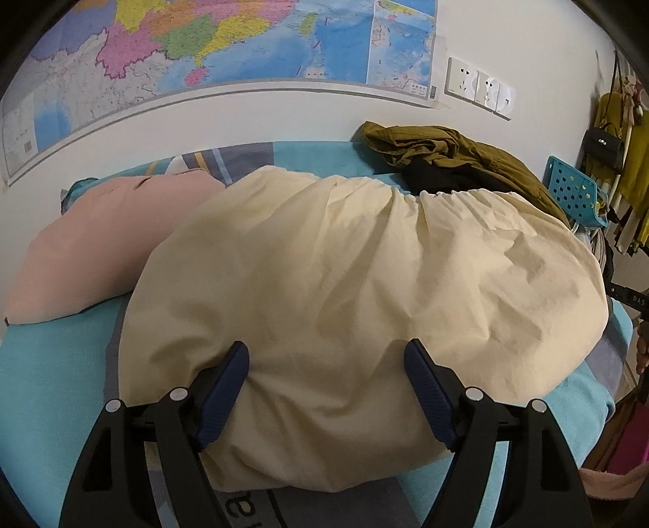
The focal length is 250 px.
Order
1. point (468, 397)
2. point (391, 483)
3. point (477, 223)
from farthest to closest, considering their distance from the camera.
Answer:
1. point (477, 223)
2. point (391, 483)
3. point (468, 397)

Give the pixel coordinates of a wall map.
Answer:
(227, 48)

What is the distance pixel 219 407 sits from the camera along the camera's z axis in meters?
0.075

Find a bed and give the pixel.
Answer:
(48, 358)

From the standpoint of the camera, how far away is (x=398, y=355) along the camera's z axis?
0.374 ft

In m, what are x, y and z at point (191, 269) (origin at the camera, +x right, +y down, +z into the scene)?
(-0.071, -0.006, 0.120)

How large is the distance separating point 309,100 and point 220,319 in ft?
1.183

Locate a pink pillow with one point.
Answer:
(101, 243)

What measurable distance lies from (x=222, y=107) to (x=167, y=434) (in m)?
0.395

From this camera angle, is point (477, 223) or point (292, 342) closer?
point (292, 342)

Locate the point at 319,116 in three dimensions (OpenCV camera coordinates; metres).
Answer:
(-0.009, -0.260, 0.338)

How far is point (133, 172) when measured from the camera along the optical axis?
28.2 centimetres

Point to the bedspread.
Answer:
(259, 505)

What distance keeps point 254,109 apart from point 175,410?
387mm

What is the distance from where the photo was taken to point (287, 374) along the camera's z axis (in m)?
0.106

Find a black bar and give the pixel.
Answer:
(632, 298)

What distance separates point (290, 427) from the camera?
0.302ft

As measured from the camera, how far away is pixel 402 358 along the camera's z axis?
0.113 metres

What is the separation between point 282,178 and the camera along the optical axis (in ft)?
0.633

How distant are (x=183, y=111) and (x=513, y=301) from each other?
457mm

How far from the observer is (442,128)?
35.0 cm

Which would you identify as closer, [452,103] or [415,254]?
[415,254]
